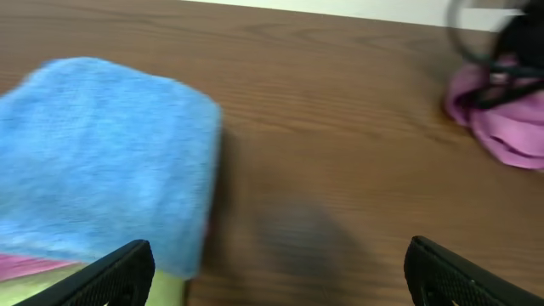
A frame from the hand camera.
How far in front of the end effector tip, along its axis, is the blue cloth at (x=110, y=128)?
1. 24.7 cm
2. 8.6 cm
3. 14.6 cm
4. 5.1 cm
2.
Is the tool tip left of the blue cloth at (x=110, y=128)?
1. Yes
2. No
2.
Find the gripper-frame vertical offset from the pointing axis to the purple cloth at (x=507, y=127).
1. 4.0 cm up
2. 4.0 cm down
2.
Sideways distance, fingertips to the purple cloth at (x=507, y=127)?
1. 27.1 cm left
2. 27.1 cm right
2.
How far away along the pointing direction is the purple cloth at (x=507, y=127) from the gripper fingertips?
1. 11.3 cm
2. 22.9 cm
2.
